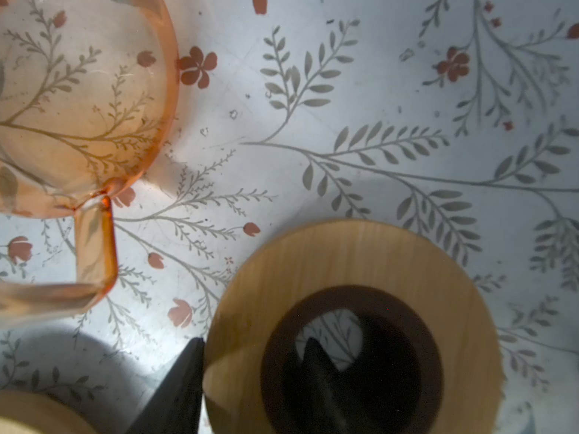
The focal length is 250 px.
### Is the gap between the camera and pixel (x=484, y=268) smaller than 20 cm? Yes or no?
Yes.

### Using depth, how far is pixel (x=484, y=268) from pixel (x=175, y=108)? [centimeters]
Roughly 14.8 cm.

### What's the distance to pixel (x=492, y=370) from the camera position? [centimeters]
Close to 9.4 cm.

